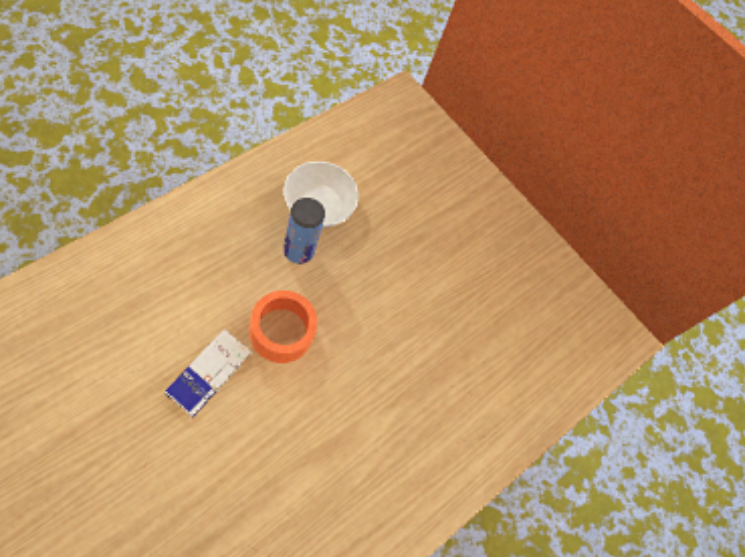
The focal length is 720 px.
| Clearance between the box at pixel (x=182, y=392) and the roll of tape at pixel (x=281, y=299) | 0.4 inches |
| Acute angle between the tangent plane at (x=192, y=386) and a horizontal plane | 0 degrees |
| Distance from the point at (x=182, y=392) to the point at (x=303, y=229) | 11.7 inches |
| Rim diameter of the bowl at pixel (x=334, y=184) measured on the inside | 4.8 inches |
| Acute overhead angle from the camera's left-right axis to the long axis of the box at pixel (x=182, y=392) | 53 degrees |
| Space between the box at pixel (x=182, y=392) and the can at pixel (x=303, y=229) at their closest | 6.3 inches |
